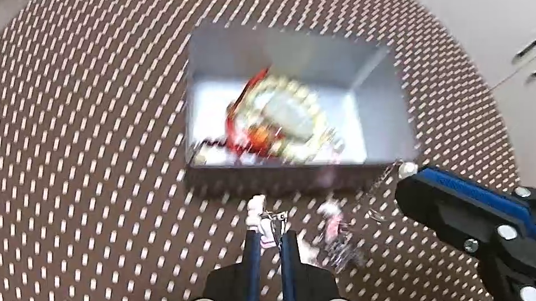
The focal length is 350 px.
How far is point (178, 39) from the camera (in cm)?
31.7
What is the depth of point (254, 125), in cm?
30.4
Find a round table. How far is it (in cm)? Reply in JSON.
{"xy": [57, 108], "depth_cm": 26.5}
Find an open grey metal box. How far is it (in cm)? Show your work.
Position in the image: (376, 75)
Edges: (301, 31), (301, 193)
Span in the image = 193 - 31 = 162 px
True span ≈ 14.6 cm
Depth = focal length * true span / span in the image = 350 * 14.6 / 162 = 31.5 cm
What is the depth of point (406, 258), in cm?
29.8
